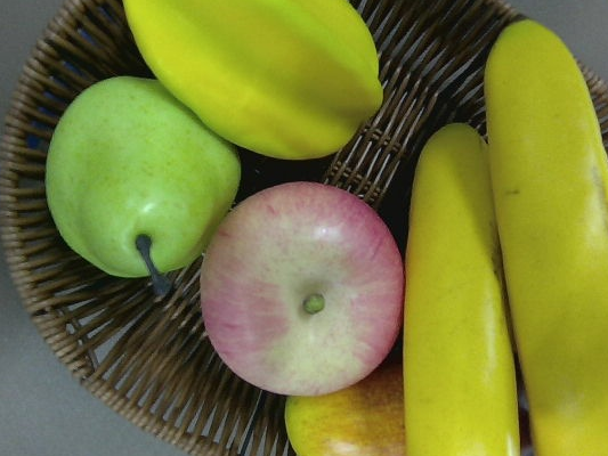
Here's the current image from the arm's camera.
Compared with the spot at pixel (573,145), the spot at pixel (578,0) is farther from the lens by 9.4 cm.
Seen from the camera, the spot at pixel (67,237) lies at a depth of 19.5 cm.
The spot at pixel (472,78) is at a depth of 24.9 cm.
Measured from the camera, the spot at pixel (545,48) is 19.5 cm away.
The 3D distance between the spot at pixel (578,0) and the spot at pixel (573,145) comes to 13.9 cm.
